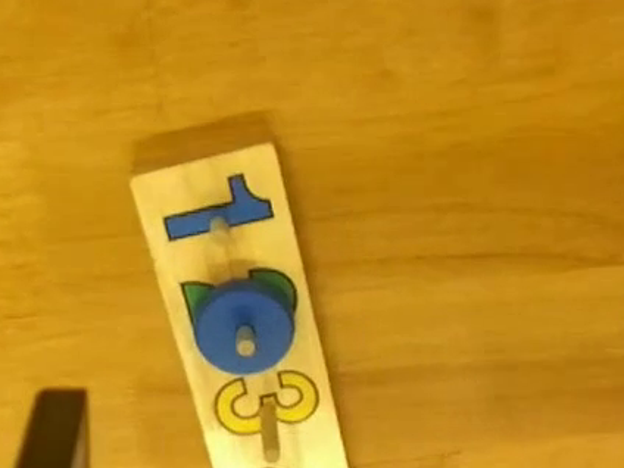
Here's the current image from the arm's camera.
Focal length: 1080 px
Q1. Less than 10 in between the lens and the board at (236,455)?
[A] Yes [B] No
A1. B

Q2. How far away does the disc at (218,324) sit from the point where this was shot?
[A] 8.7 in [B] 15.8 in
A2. B

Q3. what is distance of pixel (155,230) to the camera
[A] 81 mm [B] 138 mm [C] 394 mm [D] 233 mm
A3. C

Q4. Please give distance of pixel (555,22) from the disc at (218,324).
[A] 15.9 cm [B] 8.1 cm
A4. A

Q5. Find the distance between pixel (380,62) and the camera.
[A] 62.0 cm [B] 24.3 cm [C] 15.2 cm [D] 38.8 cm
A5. D

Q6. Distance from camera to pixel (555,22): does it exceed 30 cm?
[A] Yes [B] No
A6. A

